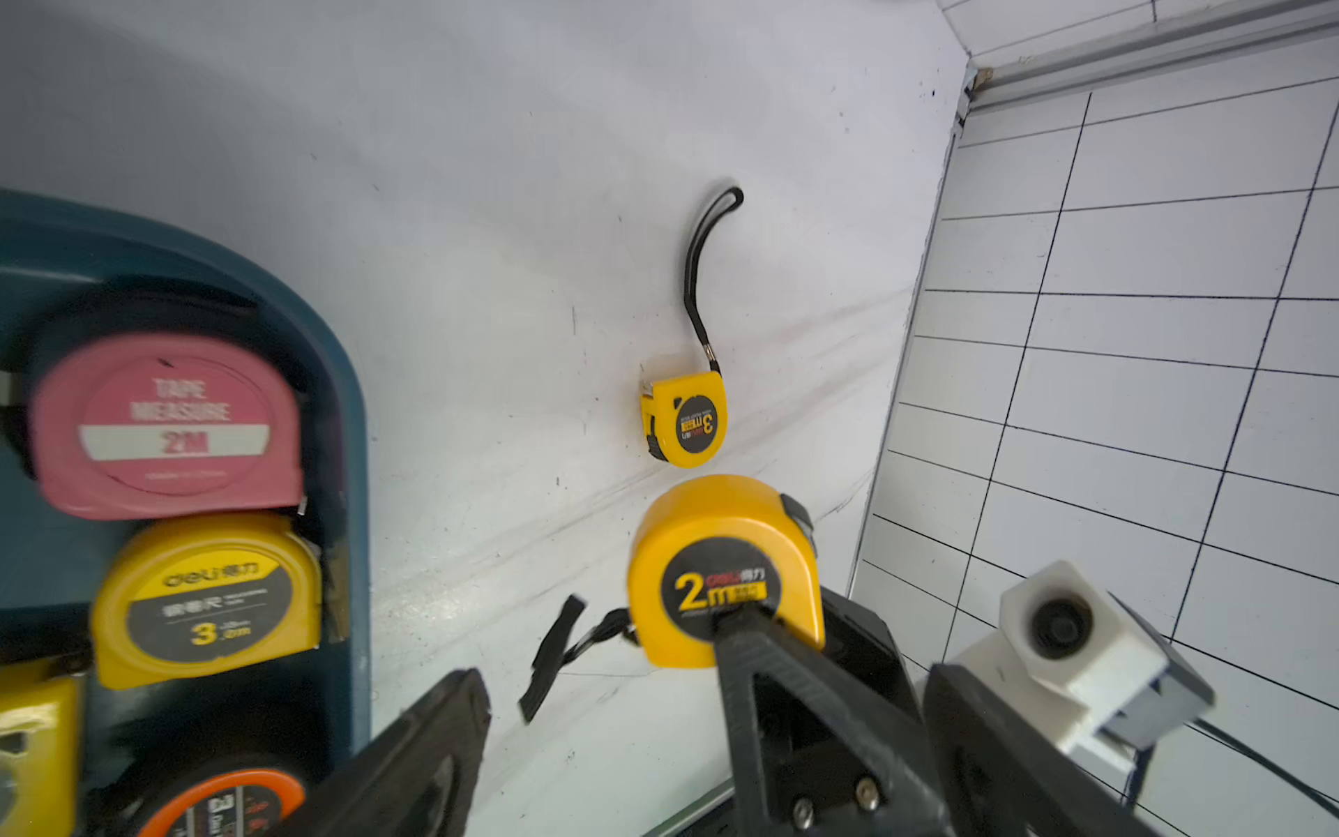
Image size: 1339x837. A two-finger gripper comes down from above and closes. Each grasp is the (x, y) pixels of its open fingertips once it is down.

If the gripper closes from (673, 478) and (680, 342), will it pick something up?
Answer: Yes

